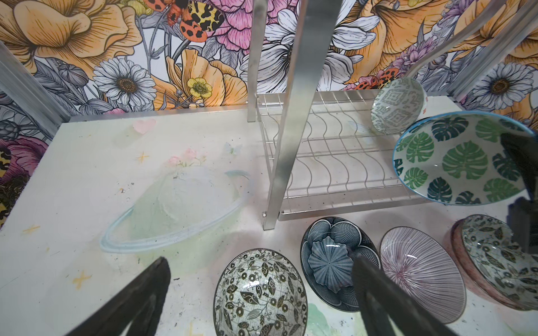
Input: Of the two objects the pink-lined bowl seen at (419,279) and the black-white floral bowl seen at (259,293), which is at the greater distance from the gripper's fingertips?
Output: the pink-lined bowl
Input: Based on the photo, which is farther from the gripper's fingertips: the green leaf bowl seen at (463,163) or the dark blue bowl seen at (335,258)?
Output: the green leaf bowl
